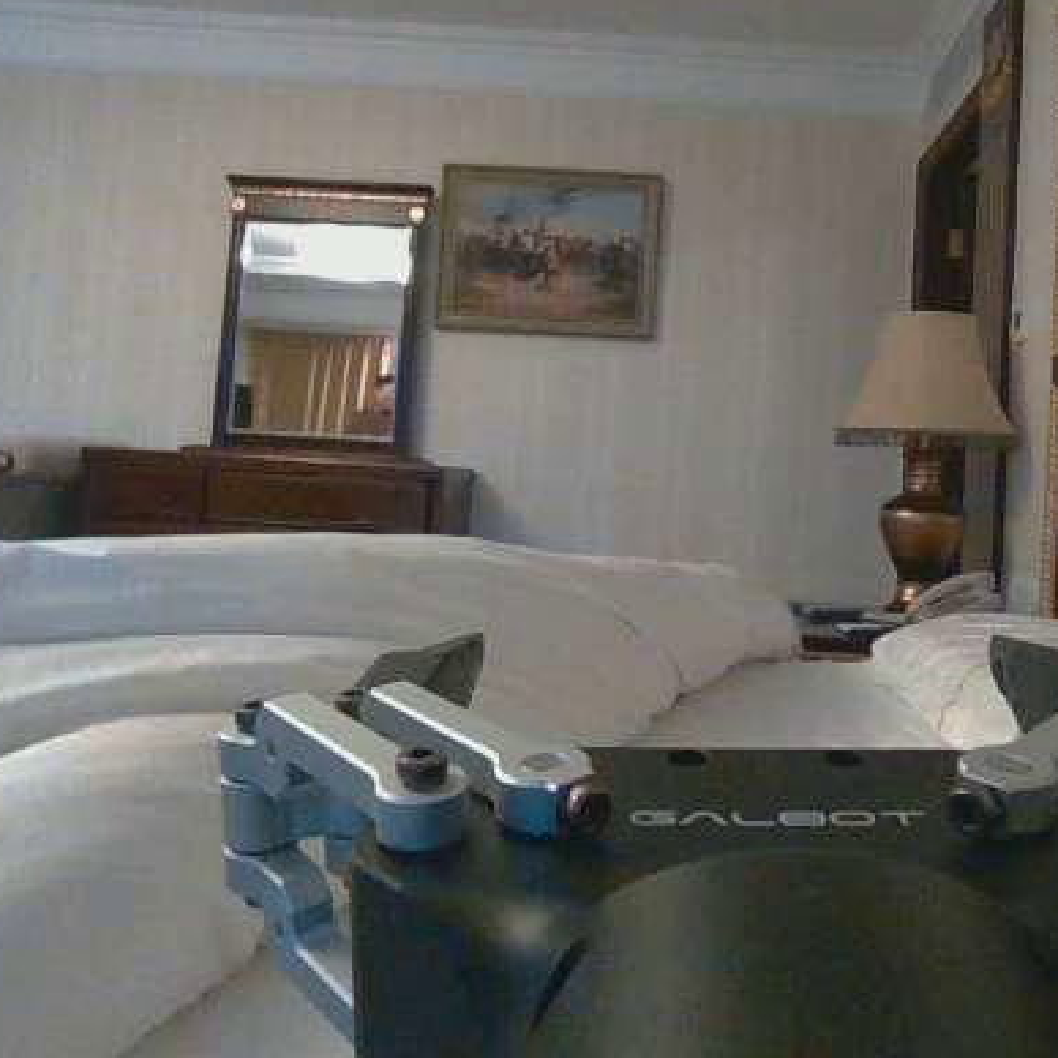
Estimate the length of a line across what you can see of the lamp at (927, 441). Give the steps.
Actual span ~ 57.7 cm
Opposite edges: (890, 315), (959, 547)
Span in the image = sqrt((959 - 890)**2 + (547 - 315)**2) = 242 px
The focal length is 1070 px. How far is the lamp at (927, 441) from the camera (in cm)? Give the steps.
Depth = focal length * actual span / span in the image = 1070 * 57.7 / 242 = 255.1 cm
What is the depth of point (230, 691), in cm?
70.3
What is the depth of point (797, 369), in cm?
380.9
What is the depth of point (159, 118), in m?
3.840
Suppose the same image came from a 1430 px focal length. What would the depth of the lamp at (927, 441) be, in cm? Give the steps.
Depth = focal length * actual span / span in the image = 1430 * 57.7 / 242 = 341.0 cm
